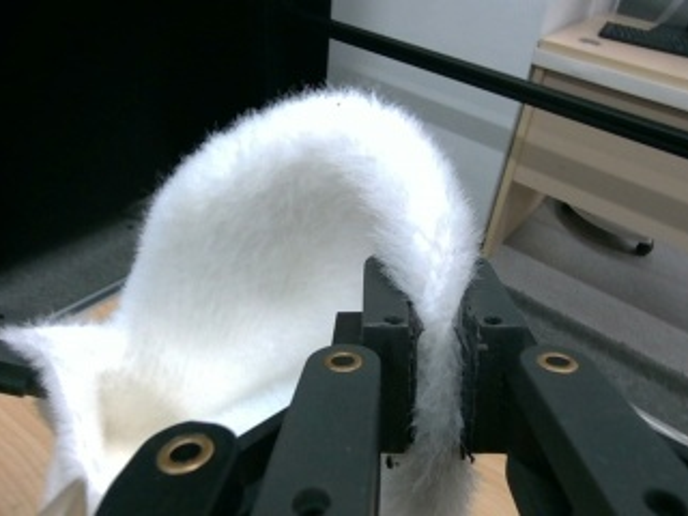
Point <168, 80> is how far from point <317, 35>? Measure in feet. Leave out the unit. 1.6
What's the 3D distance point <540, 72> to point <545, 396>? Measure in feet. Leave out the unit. 4.3
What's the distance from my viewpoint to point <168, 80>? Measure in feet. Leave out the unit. 4.8
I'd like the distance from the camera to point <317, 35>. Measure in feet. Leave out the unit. 4.5
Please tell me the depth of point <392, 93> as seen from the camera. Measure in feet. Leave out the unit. 5.0
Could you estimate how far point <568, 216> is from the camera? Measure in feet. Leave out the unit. 6.0
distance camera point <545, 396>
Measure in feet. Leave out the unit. 0.2
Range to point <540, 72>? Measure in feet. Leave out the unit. 3.9
